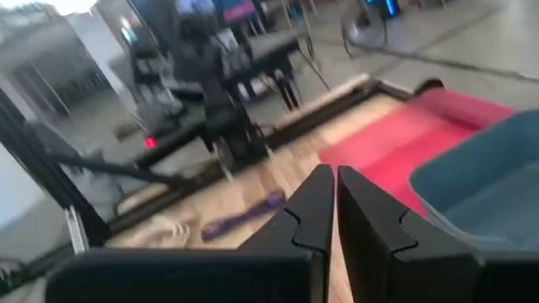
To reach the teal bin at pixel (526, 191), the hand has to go right.
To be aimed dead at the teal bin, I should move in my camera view down.
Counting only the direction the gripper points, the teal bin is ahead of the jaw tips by 0.277 meters.
